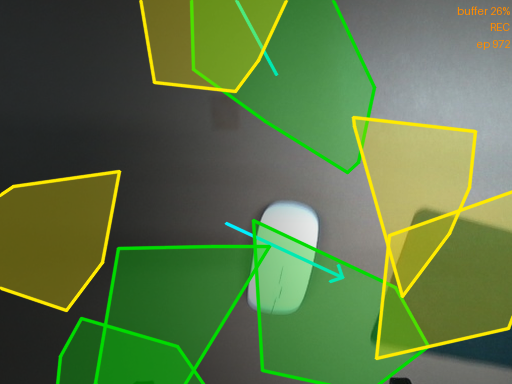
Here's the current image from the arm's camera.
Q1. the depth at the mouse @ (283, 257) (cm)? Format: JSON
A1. {"estimate_cm": 38.6}

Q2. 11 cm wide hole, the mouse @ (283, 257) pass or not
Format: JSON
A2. {"estimate": true}

